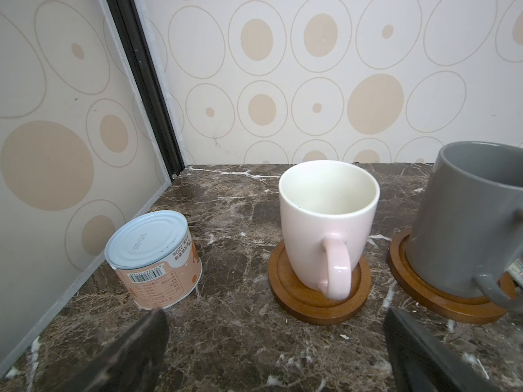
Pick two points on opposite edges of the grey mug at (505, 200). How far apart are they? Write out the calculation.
Real span ≈ 12.2 cm
Edges: (480, 295), (520, 148)
Span in the image = √((520 − 480)² + (295 − 148)²) = 152 px
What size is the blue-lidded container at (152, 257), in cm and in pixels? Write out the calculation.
Real span ≈ 9.5 cm
Edges: (133, 219), (184, 297)
Span in the image = √((184 − 133)² + (297 − 219)²) = 93 px
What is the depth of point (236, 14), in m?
0.377
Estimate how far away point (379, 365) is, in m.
0.176
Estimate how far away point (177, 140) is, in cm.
49.7
